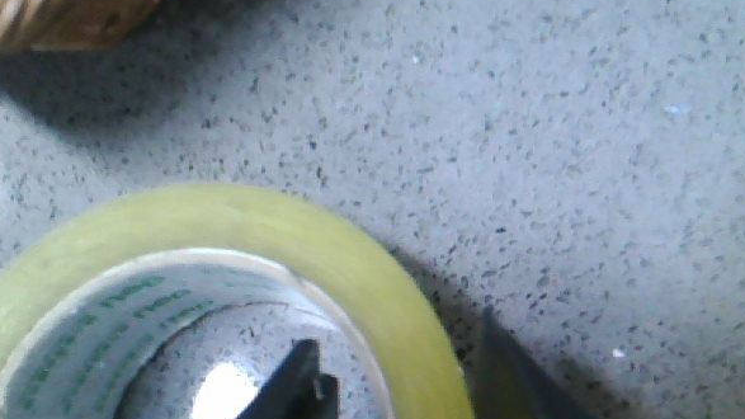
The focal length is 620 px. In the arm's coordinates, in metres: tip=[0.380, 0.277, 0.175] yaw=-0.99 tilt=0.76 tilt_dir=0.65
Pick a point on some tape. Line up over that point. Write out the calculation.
Tape: pixel (86, 304)
Spot straight below the gripper: (408, 382)
Error right in the image ≈ -0.064 m
Error up in the image ≈ 0.017 m
Image right, in the arm's axes = (cos(yaw), sin(yaw)) = (cos(-0.99), sin(-0.99)) = (0.549, -0.836)
Image up, in the arm's axes = (-sin(yaw), cos(yaw)) = (0.836, 0.549)
Move = error right · image right + error up · image up = -0.064 · (0.549, -0.836) + 0.017 · (0.836, 0.549) = (-0.021, 0.063) m
Goal = tip + move = (0.380, 0.277) + (-0.021, 0.063) = (0.359, 0.340) m
Length of the move = √((-0.021)² + 0.063²) = 0.066 m
Lined up before the move (within 0.02 m)? 0.066 ≥ 0.02, so no
